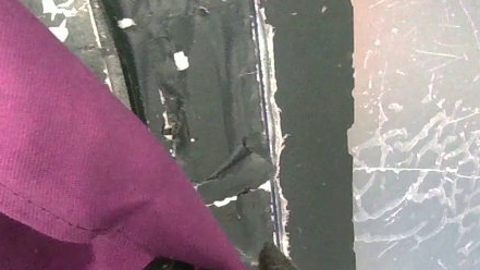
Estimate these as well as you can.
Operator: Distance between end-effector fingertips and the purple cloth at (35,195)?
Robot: About 6.3 centimeters
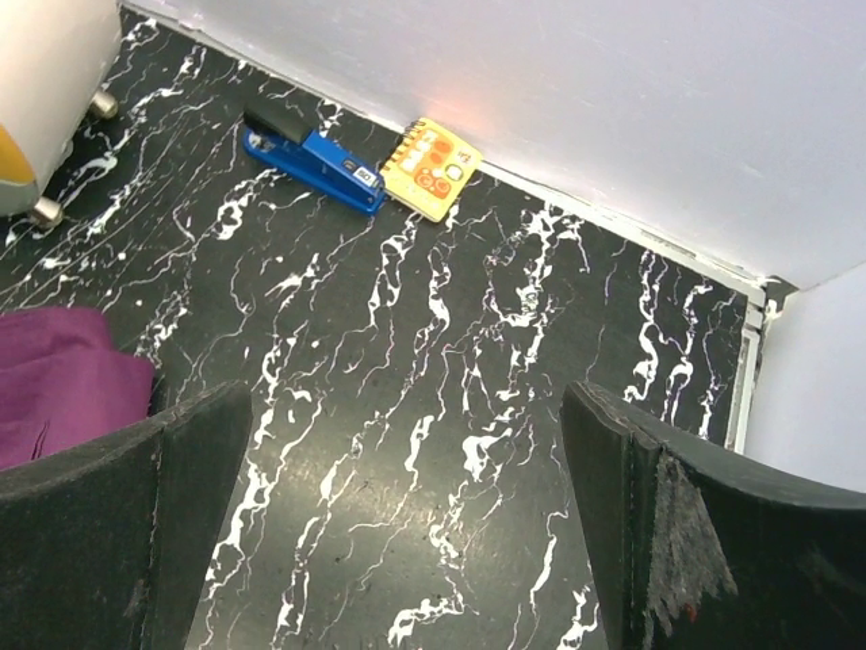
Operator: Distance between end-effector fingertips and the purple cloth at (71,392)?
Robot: About 31.5 centimeters
